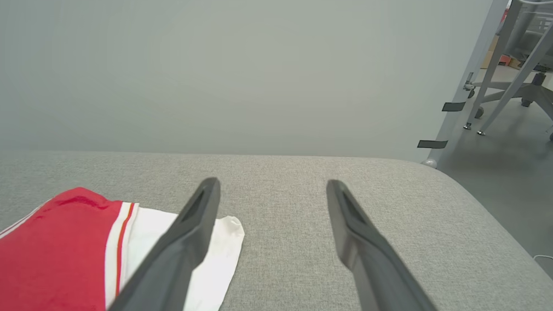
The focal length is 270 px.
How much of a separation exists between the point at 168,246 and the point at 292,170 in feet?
1.04

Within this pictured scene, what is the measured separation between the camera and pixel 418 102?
0.58 meters

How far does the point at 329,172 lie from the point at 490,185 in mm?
1078

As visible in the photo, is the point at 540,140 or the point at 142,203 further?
the point at 540,140

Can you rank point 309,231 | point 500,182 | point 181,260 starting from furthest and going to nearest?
point 500,182 > point 309,231 > point 181,260

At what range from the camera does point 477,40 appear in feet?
1.69

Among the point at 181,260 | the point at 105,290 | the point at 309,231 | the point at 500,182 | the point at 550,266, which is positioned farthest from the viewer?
the point at 500,182

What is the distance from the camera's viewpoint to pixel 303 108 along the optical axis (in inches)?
23.16

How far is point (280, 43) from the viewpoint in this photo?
51.6 cm

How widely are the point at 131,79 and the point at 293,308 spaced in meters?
0.55

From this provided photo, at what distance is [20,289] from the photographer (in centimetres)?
16.3

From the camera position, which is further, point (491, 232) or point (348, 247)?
point (491, 232)

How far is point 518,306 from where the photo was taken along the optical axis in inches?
9.03

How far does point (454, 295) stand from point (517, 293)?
0.06m

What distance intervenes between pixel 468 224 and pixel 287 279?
0.23 meters

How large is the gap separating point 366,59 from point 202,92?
33.6 cm

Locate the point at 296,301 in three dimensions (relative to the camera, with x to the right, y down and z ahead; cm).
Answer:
(1.6, 11.8, 21.3)

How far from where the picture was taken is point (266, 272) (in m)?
0.23

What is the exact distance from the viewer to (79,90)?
565 mm

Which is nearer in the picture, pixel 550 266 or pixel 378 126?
pixel 378 126

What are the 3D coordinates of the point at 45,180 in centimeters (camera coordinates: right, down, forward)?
(-29.2, 3.2, 31.9)

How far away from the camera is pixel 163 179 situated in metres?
0.34

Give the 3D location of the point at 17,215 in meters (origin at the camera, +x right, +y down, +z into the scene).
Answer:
(-0.277, 0.064, 0.264)
